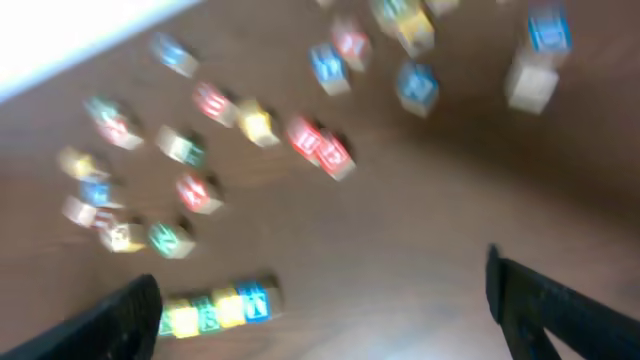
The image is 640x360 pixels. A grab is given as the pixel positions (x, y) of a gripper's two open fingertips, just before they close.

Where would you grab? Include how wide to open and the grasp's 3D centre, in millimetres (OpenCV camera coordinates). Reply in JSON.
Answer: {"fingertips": [[250, 148], [279, 112]], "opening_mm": 61, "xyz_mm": [-67, -62, 420]}

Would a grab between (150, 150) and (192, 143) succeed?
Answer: No

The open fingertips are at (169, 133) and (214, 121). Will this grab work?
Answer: No

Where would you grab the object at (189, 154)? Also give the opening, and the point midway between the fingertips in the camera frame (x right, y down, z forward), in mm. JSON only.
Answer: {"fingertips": [[179, 168], [195, 135]], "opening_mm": 51, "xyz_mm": [-182, -38, 454]}

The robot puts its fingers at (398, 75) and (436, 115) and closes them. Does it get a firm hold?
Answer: Yes

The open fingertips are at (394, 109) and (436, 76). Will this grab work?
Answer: Yes

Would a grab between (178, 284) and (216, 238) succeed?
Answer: No

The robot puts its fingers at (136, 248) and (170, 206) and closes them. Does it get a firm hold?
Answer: No

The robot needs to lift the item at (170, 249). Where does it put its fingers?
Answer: [[175, 266], [183, 220]]

